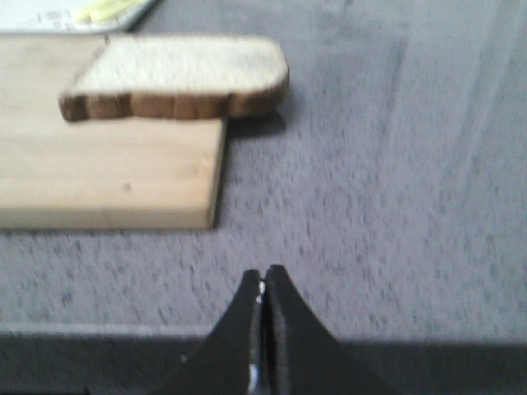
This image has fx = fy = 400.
Compute the distance along the gripper's forward axis from the finger tips to the bread. -> 172 millimeters
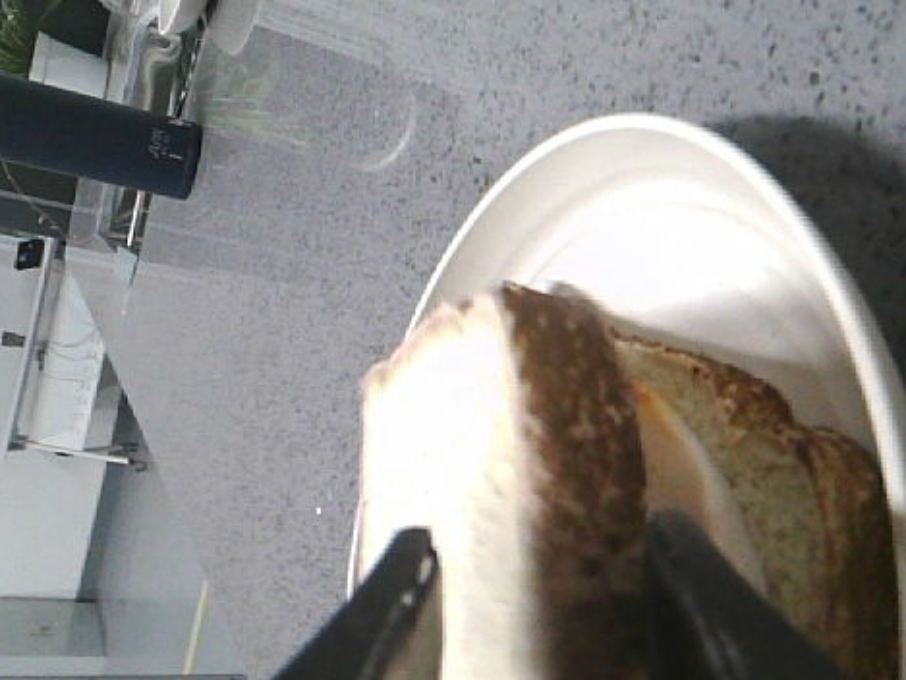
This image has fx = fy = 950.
Compute the distance along the gripper's forward axis from the finger tips to the round white dish at (646, 211). -> 115 millimeters
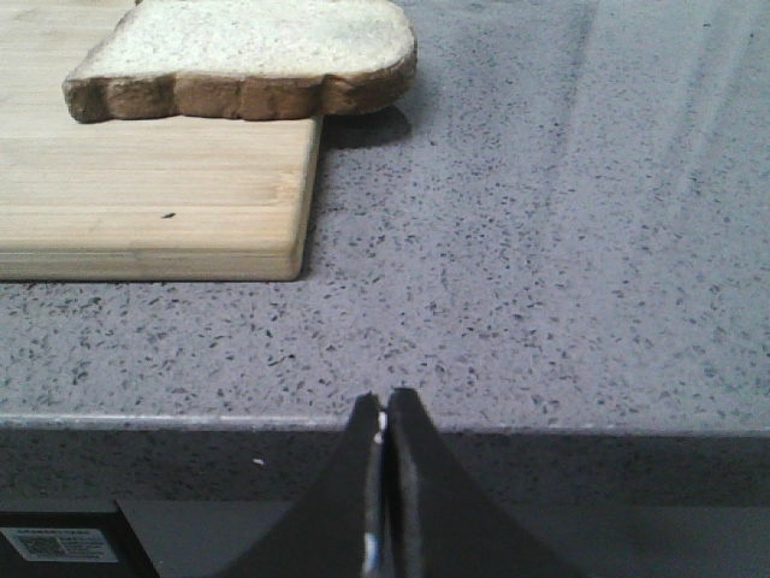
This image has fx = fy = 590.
Compute the distance along the gripper's forward axis from the finger tips to the bread. -> 162 millimeters
